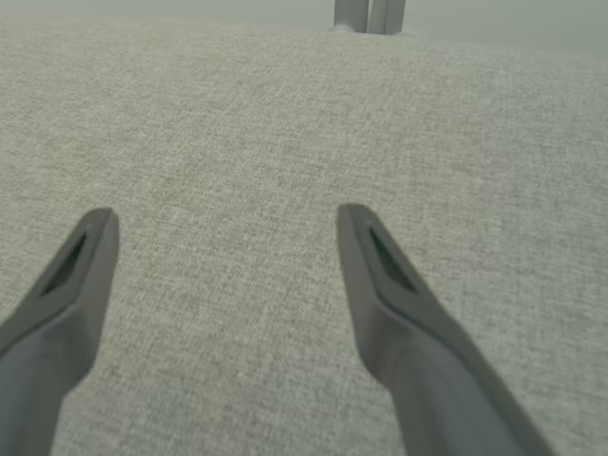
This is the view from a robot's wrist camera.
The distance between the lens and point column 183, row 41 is 0.291 m.
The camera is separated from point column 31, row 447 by 0.067 m.
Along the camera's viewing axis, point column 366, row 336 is 0.092 m out.
